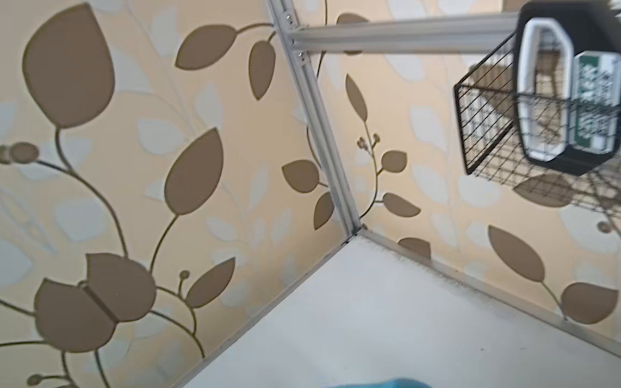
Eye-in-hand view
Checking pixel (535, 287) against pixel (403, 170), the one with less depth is pixel (535, 287).
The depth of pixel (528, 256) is 20 inches.
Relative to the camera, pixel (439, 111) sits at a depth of 21 inches.
